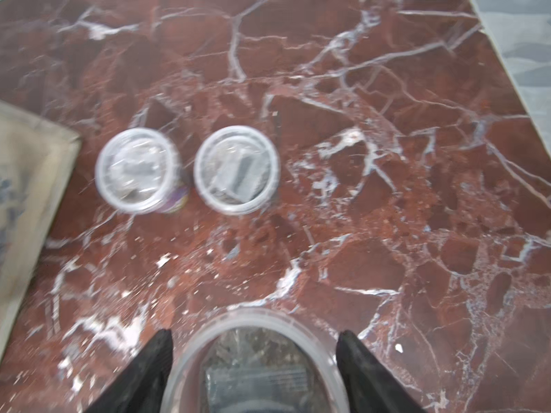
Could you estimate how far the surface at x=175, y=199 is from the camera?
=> Looks like 21.1 cm.
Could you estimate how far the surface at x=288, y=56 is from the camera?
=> Looks like 27.8 cm.
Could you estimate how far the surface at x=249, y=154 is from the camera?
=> Looks like 19.6 cm.
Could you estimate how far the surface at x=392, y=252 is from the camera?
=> Looks like 24.3 cm.
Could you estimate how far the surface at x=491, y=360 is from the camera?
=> Looks like 22.8 cm.
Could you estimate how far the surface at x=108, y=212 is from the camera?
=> Looks like 24.5 cm.
